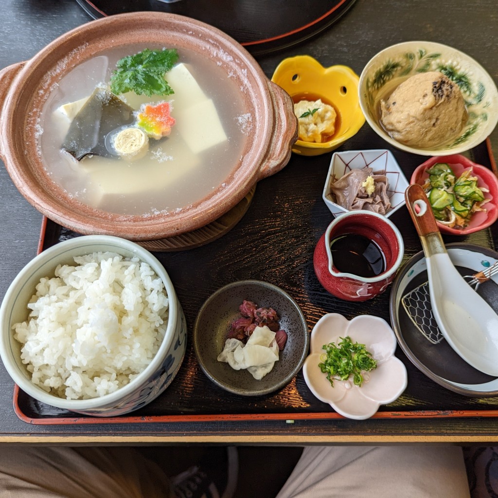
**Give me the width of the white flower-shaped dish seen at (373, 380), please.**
0.085 meters

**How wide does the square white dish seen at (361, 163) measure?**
0.069 meters

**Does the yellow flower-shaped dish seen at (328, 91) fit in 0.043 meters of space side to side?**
No

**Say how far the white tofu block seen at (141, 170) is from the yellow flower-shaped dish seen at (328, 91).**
0.197 meters

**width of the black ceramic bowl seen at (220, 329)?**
0.095 meters

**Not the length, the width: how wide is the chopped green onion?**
0.045 meters

